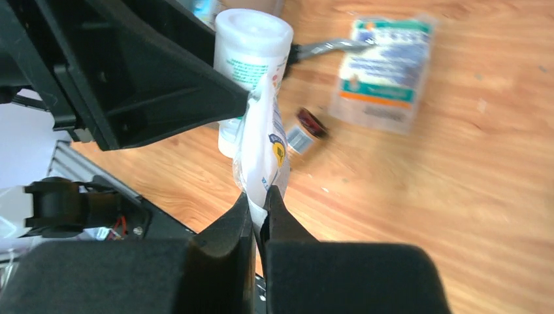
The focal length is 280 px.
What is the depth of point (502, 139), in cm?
25.6
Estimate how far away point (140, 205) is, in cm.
49.4
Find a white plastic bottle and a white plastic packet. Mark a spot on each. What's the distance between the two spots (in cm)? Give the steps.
White plastic bottle: pixel (253, 33), depth ≈ 15.3 cm
White plastic packet: pixel (260, 160), depth ≈ 12.7 cm
Gap across the image ≈ 6.9 cm
Depth gap = 15.3 − 12.7 = 2.6 cm
Total distance = √(gap across the image² + depth gap²) = √(6.9² + 2.6²) = 7.4 cm
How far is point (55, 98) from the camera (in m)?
0.13
